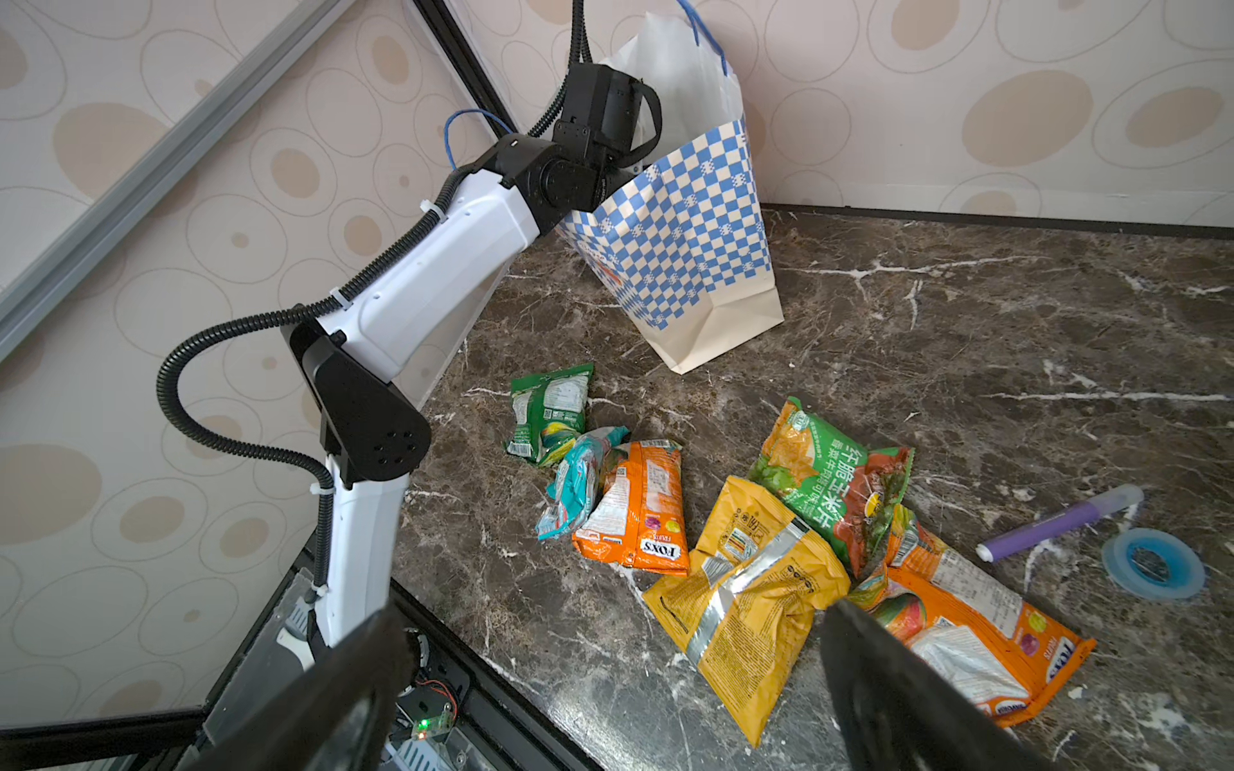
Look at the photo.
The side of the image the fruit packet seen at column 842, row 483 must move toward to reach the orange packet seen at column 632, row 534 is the left.
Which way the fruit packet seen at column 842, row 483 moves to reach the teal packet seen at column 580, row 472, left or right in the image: left.
